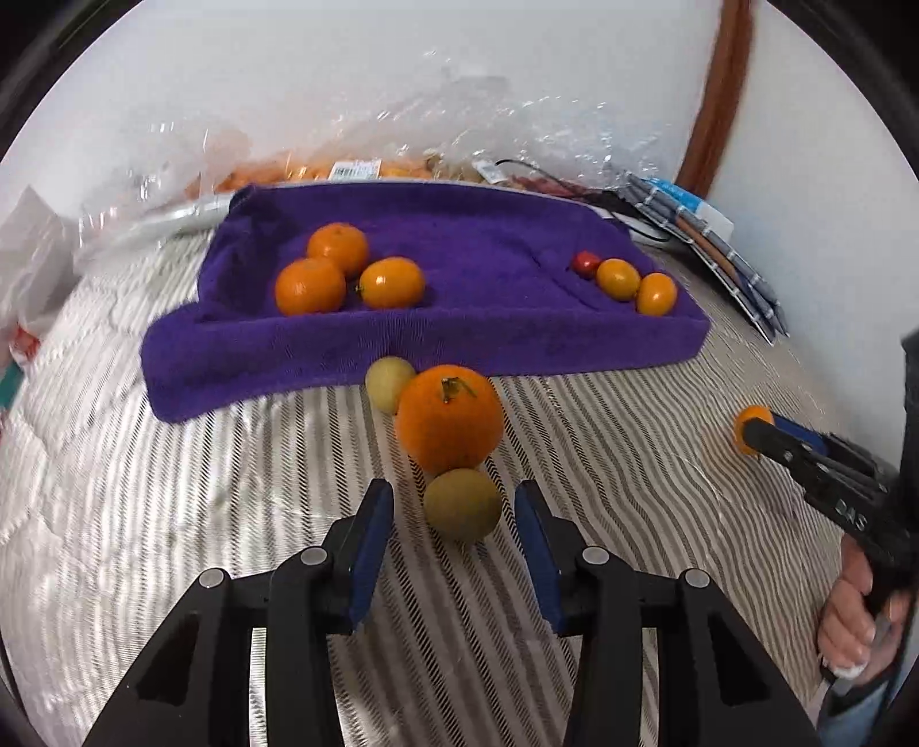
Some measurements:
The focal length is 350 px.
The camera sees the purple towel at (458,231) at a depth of 0.285 m.
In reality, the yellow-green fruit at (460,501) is 0.027 m wide.
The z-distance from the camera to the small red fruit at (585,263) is 0.256 m.
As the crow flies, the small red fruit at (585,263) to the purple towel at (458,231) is 0.112 m.
